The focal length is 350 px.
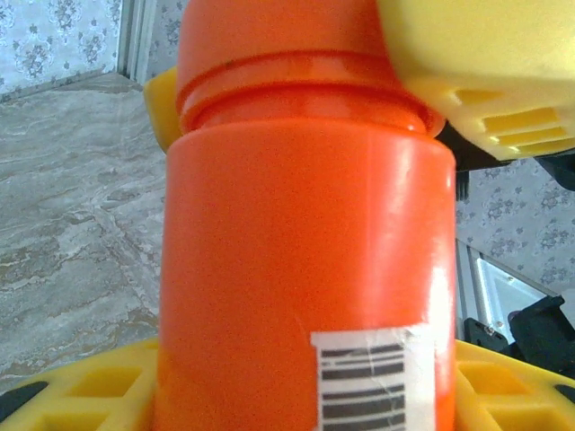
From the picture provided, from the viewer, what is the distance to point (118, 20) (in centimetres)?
63.8

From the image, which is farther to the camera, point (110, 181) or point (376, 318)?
point (110, 181)

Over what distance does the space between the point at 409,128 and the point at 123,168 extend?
49.7 cm

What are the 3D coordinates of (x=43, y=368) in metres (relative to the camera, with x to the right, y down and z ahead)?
(-0.200, 0.123, 0.281)

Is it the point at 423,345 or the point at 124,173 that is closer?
the point at 423,345

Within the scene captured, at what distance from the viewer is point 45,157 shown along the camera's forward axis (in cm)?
44.1

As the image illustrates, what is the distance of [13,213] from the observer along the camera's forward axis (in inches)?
14.52

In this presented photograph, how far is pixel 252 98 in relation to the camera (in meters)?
0.052

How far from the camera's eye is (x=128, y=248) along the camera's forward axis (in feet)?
1.291

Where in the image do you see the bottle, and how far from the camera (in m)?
(305, 270), 0.047 m

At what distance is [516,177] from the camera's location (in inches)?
24.14

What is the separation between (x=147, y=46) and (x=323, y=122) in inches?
30.41

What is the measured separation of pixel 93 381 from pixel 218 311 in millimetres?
36

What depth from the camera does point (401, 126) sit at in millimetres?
54

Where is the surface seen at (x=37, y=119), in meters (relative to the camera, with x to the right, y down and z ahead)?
(-0.354, -0.134, 0.484)

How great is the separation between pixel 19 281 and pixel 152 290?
11.7 cm

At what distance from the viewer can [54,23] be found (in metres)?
0.525

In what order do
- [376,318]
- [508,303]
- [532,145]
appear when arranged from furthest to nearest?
[508,303] > [532,145] > [376,318]
